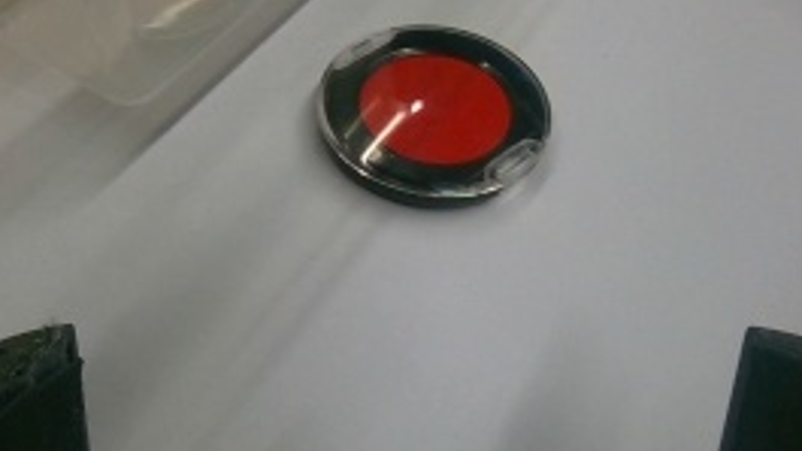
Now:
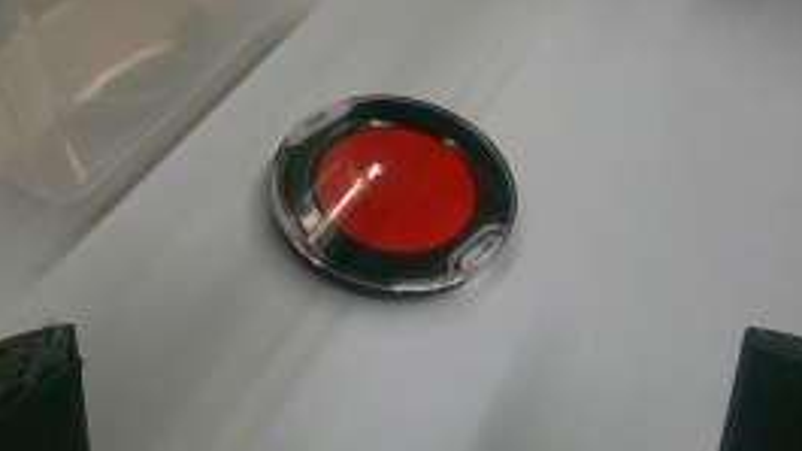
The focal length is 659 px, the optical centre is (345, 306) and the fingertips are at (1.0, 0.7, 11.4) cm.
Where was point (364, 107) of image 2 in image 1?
[405, 36]
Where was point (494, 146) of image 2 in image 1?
[529, 69]
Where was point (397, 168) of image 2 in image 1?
[436, 90]
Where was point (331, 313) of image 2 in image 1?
[372, 220]
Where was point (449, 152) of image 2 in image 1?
[485, 75]
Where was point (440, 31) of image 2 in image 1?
out of view
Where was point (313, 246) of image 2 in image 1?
[356, 158]
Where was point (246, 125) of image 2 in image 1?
[295, 55]
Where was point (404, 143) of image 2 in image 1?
[443, 68]
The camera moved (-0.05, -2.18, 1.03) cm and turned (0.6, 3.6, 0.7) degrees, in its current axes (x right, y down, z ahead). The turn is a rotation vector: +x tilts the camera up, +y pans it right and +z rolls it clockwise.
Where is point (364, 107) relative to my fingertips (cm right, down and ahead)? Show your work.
Same point in image 1: (405, 36)
Lens distortion: small
With the camera's turn undone = (405, 36) rotated by (-0.6, -3.6, -0.7) degrees = (360, 45)
Parallax in y = 45 - 107 = -62 px
Pixels from centre = 45 - 306 = -261 px
Depth = (focal length * move down - pixels from centre * move ahead) / parallax = (659 * (-2.18) - (-261) * 1.03) / (-62) = (-1436.62 - (-268.83)) / (-62) = -1167.79 / (-62) = 18.8 cm
Right of the camera = (x - centre x) * depth / focal length = (364 - 345) * 18.8 / 659 = 0.5 cm
Down from the camera = (y - centre y) * depth / focal length = (107 - 306) * 18.8 / 659 = -5.7 cm
Offset = (right, down, depth) - fingertips = (0.5, -5.7, 18.8) - (1.0, 0.7, 11.4) = (-0.5, -6.4, 7.4) cm
Is that point where the fingertips would close? no
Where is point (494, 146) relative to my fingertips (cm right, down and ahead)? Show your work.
Same point in image 1: (529, 69)
Lens distortion: small
With the camera's turn undone = (529, 69) rotated by (-0.6, -3.6, -0.7) degrees = (482, 78)
Parallax in y = 78 - 146 = -68 px
Pixels from centre = 78 - 306 = -228 px
Depth = (focal length * move down - pixels from centre * move ahead) / parallax = (659 * (-2.18) - (-228) * 1.03) / (-68) = (-1436.62 - (-234.84)) / (-68) = -1201.78 / (-68) = 17.7 cm
Right of the camera = (x - centre x) * depth / focal length = (494 - 345) * 17.7 / 659 = 4.0 cm
Down from the camera = (y - centre y) * depth / focal length = (146 - 306) * 17.7 / 659 = -4.3 cm
Offset = (right, down, depth) - fingertips = (4.0, -4.3, 17.7) - (1.0, 0.7, 11.4) = (3.0, -5.0, 6.3) cm
Is that point where the fingertips would close? no
